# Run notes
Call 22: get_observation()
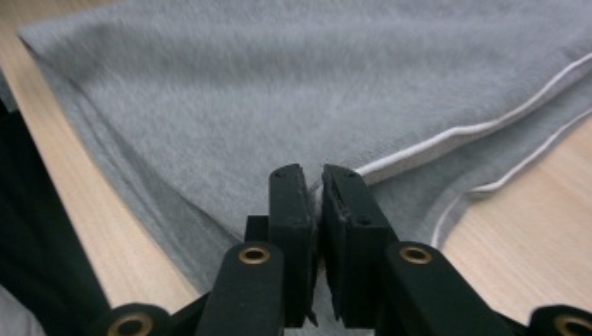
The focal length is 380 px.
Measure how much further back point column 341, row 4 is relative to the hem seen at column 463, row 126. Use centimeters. Roughly 5.0 cm
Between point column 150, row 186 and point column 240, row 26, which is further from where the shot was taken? Point column 240, row 26
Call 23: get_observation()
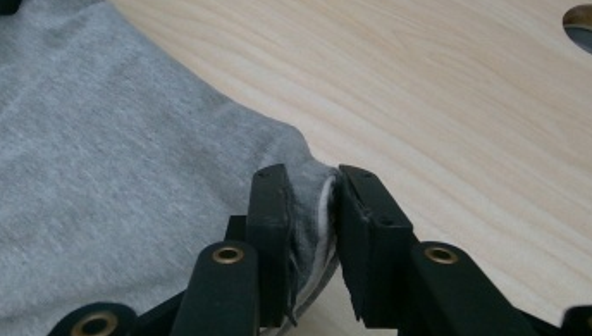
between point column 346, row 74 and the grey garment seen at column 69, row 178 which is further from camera Point column 346, row 74
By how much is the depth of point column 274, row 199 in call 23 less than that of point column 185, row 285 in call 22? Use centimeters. 5.8 cm
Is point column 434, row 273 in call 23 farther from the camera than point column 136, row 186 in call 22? No
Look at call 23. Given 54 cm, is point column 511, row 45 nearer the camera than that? Yes
